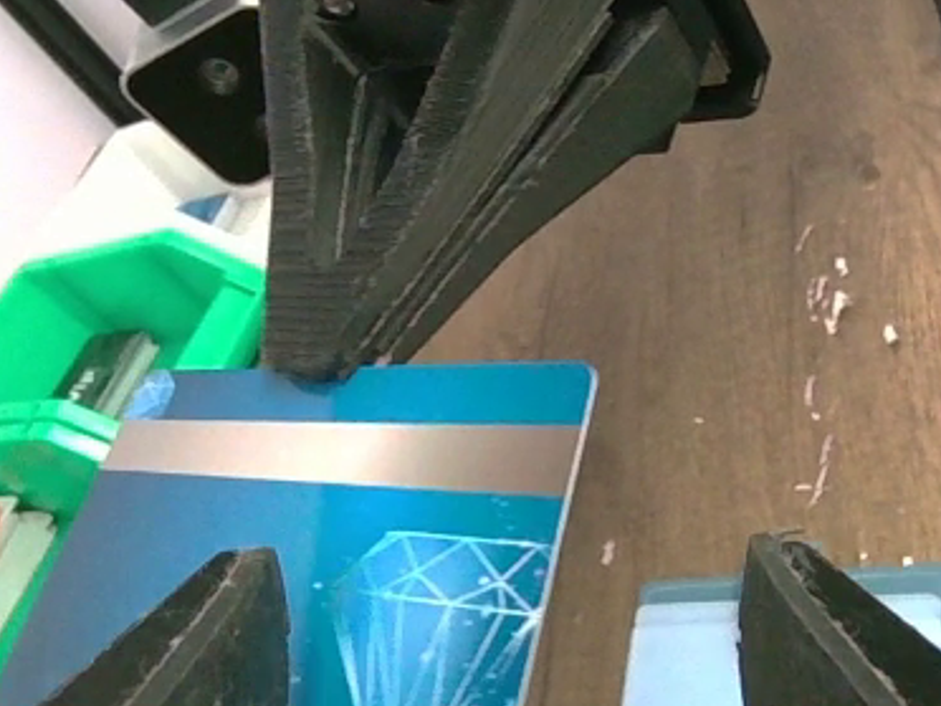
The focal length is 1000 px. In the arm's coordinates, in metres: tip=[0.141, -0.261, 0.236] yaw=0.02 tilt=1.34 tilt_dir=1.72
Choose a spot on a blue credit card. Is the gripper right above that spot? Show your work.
Blue credit card: at (355, 603)
Where the gripper would land: (555, 646)
Error right in the image ≈ -0.025 m
Error up in the image ≈ 0.010 m
Image right, in the arm's axes = (cos(yaw), sin(yaw)) = (cos(0.02), sin(0.02)) = (1.000, 0.020)
Image up, in the arm's axes = (-sin(yaw), cos(yaw)) = (-0.020, 1.000)
Move = error right × image right + error up × image up = -0.025 × (1.000, 0.020) + 0.010 × (-0.020, 1.000) = (-0.025, 0.009) m
Target = tip + move = (0.141, -0.261) + (-0.025, 0.009) = (0.116, -0.252) m
Distance to move = √((-0.025)² + 0.009²) = 0.027 m
Lined up (within 0.02 m)? 0.027 ≥ 0.02, so no
